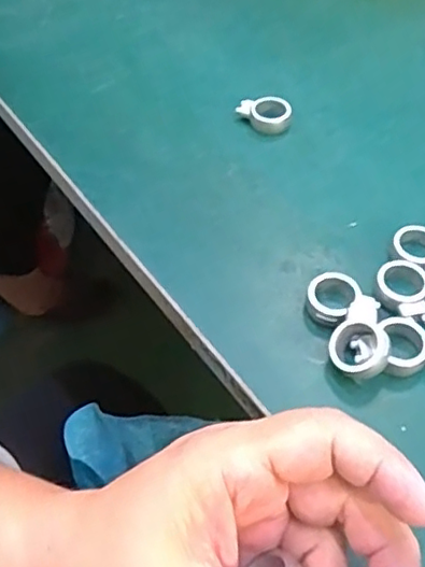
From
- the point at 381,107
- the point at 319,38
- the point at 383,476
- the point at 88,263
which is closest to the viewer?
the point at 383,476

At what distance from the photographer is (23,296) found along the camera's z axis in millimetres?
1145

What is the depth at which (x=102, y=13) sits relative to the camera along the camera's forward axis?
48.2 centimetres

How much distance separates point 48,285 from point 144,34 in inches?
29.72

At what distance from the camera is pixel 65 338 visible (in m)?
1.18

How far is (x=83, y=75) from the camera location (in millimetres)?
423

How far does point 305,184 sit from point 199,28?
0.20 meters

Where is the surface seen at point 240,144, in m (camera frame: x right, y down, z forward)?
(0.017, -0.086, 0.386)

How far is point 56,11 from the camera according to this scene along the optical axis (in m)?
0.48

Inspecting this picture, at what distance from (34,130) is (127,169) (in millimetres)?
67

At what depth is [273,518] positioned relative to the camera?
213 millimetres

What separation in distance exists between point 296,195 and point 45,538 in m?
0.22

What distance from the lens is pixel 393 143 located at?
1.274 feet

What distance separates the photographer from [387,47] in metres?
0.45

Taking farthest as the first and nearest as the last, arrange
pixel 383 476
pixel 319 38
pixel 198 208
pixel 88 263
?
pixel 88 263 > pixel 319 38 > pixel 198 208 > pixel 383 476

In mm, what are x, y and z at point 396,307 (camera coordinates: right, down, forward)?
(87, 11, 299)

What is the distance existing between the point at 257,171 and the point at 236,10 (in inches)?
7.87

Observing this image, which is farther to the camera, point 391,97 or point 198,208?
point 391,97

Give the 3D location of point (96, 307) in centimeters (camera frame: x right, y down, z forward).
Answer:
(-21.0, 4.1, 117.7)

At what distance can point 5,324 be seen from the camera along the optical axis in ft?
3.79

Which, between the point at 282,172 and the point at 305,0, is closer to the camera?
the point at 282,172

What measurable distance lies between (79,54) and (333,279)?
25.7 cm
